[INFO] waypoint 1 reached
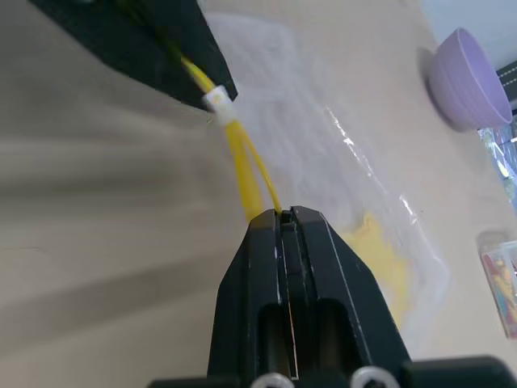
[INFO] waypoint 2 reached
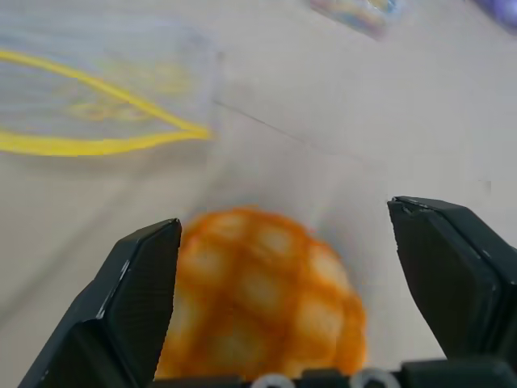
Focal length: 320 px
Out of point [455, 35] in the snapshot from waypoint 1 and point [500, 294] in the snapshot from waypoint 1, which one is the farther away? point [455, 35] in the snapshot from waypoint 1
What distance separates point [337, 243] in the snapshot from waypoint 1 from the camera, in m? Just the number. 0.072
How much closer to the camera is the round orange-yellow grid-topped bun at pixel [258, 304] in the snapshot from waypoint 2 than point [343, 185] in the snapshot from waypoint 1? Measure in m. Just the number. 0.101
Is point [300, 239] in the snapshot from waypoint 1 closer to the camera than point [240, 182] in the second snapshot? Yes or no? yes
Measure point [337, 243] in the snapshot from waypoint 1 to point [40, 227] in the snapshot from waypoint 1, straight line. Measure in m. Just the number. 0.097
